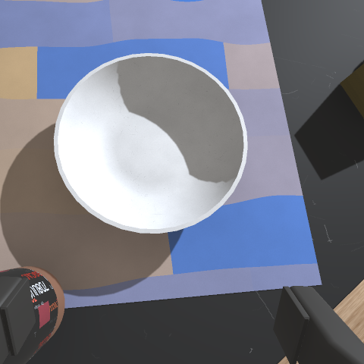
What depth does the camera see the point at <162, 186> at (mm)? 203 mm
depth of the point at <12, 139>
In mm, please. 197 mm
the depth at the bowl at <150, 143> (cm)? 21.0 cm
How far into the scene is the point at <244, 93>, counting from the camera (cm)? 24.0 cm
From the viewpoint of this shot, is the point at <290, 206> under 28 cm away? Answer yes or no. yes
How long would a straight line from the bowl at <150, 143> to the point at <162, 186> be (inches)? 1.5 in
